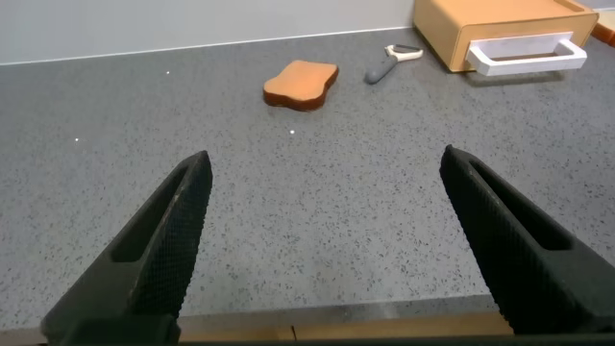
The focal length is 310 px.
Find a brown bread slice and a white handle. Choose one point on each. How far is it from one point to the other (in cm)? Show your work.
Brown bread slice: pixel (295, 90), depth ≈ 45.8 cm
White handle: pixel (545, 43), depth ≈ 46.2 cm
Difference across the image ≈ 38.3 cm
Depth difference = 46.2 - 45.8 = 0.4 cm
Total distance = √(difference across the image² + depth difference²) = √(38.3² + 0.4²) = 38.3 cm
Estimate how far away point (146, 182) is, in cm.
37.5
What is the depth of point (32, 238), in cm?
32.6
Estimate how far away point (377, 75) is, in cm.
48.8
